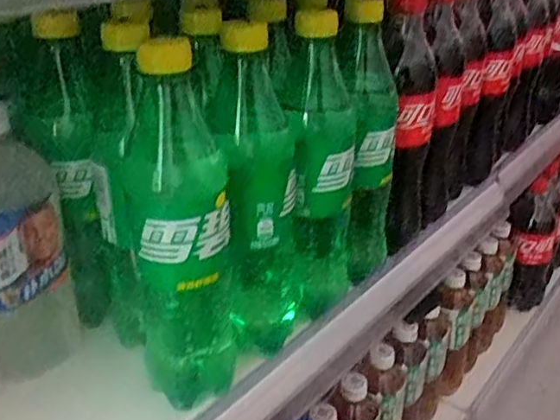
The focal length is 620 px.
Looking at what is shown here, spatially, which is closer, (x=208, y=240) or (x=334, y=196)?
(x=208, y=240)

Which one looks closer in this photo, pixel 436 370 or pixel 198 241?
pixel 198 241

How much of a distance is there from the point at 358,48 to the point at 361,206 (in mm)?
131

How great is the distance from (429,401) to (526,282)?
1.151ft

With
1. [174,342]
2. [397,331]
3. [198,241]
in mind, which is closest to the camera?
[198,241]

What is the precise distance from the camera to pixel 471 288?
0.942 metres

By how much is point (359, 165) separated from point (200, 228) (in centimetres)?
17.8

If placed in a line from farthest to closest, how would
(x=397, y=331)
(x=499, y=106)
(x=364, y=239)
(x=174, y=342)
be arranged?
(x=397, y=331)
(x=499, y=106)
(x=364, y=239)
(x=174, y=342)

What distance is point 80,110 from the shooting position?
42.8 centimetres

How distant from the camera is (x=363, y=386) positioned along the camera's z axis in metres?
0.730

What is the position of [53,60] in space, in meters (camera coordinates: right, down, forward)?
(-0.152, -0.100, 0.417)

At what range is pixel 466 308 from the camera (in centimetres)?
92.5

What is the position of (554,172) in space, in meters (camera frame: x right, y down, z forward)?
(0.515, -0.071, 1.151)

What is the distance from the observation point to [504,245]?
106.1 cm

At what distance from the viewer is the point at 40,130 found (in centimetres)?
43.3

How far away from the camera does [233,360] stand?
0.450 m

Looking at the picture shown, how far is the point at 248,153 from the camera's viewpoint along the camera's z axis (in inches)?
16.35

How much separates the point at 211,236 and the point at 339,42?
0.187 m

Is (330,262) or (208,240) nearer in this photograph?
(208,240)

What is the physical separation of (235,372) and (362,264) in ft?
0.612

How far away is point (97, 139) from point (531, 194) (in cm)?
92.2

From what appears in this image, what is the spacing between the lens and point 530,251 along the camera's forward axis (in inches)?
44.22

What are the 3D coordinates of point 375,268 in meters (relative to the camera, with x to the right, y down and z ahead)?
(0.092, 0.056, 0.596)
